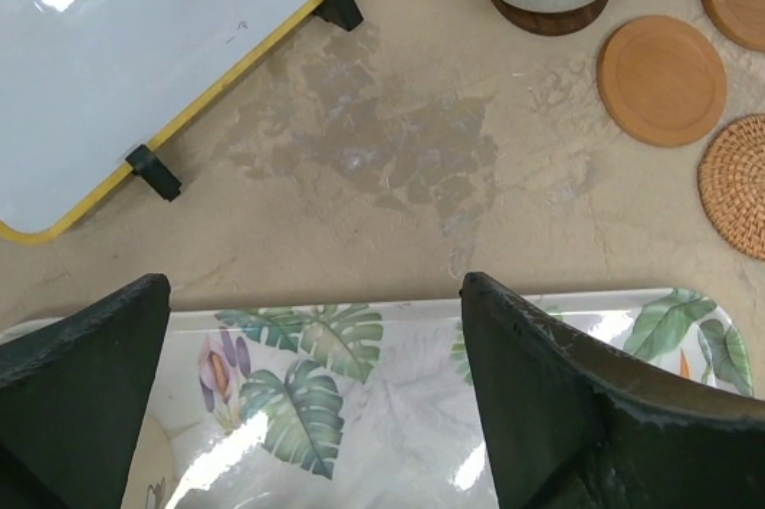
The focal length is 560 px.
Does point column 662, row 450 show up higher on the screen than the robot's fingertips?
No.

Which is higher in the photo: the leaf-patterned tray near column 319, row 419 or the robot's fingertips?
In the photo, the robot's fingertips appear higher than the leaf-patterned tray near column 319, row 419.

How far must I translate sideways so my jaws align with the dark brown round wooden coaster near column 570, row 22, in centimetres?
My estimate is 15.9 cm right.

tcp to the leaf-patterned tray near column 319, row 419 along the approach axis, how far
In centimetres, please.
About 3.6 cm, forward only.

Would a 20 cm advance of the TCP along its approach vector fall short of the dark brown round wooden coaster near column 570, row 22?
yes

